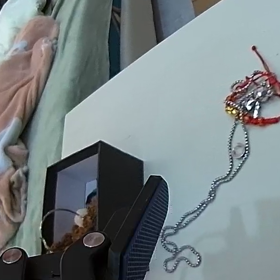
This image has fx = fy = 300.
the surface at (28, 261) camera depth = 85 mm
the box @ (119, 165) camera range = 278 mm
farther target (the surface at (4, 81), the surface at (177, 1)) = the surface at (177, 1)
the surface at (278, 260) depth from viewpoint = 174 mm
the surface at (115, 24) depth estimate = 854 mm
